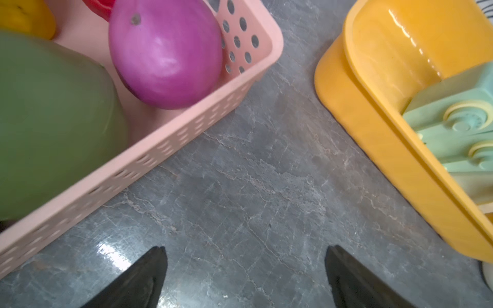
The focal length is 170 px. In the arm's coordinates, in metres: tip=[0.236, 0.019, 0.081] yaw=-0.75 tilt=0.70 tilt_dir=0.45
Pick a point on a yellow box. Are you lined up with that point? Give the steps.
Yellow box: at (373, 133)
Spot straight below the gripper: (221, 224)
Offset right in the picture ~ 0.157 m
Offset up in the picture ~ 0.087 m
Picture right, in the arm's axes = (cos(yaw), sin(yaw)) = (cos(-0.75), sin(-0.75)) = (0.732, -0.682)
Picture up, in the arm's axes = (-sin(yaw), cos(yaw)) = (0.682, 0.732)
Move = offset right * picture right + offset up * picture up = 0.157 * (0.732, -0.682) + 0.087 * (0.682, 0.732) = (0.174, -0.043) m
New position = tip + move = (0.236, 0.019) + (0.174, -0.043) = (0.410, -0.024) m
Distance to move = sqrt(0.174**2 + (-0.043)**2) = 0.179 m
Lined up (within 0.02 m)? 0.179 >= 0.02, so no
